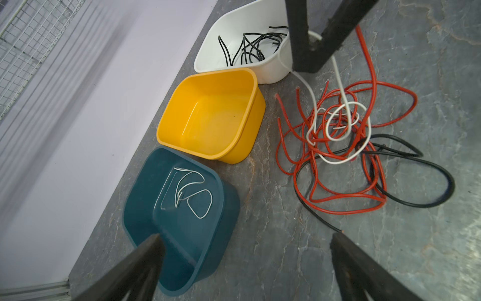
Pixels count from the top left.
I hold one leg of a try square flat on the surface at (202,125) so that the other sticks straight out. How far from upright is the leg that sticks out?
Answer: 2°
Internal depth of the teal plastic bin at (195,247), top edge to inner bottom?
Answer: 6.2 cm
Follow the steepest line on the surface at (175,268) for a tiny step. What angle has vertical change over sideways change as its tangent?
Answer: 83°
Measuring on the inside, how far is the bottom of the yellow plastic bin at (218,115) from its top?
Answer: 6.2 cm
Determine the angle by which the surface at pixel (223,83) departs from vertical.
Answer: 6°
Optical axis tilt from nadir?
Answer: 40°
